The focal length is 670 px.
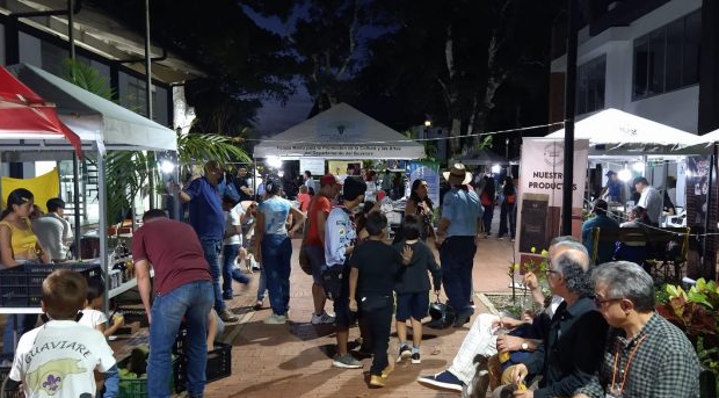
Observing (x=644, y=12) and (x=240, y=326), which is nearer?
(x=240, y=326)

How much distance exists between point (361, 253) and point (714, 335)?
2.92 metres

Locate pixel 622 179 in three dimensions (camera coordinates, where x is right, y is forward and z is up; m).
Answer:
(7.69, 19.52, 0.58)

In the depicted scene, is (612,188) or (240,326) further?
(612,188)

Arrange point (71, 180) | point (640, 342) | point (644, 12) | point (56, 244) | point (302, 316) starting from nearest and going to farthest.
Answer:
point (640, 342)
point (56, 244)
point (302, 316)
point (71, 180)
point (644, 12)

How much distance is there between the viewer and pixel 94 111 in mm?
5575

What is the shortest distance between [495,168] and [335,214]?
2925 cm

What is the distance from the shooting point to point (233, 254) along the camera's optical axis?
9.95m

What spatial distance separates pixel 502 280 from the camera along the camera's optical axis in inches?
454

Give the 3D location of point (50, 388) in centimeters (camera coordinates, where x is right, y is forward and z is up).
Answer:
(-151, 329, -93)

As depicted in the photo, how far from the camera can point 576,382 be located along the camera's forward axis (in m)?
3.62

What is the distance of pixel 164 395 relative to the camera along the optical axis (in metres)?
5.19

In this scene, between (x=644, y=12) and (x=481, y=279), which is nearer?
(x=481, y=279)

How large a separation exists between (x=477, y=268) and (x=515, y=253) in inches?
189

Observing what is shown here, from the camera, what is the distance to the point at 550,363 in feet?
12.8

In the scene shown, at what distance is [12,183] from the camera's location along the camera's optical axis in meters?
10.7

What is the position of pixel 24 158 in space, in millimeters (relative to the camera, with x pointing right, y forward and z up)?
(-4288, 8627, 520)

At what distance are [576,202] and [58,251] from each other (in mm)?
5804

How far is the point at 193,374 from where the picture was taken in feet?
18.1

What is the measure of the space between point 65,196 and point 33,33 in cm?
399

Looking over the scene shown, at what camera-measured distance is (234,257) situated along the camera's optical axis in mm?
10022

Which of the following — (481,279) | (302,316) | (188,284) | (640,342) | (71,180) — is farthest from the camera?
(71,180)

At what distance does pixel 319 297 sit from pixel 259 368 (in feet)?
5.78
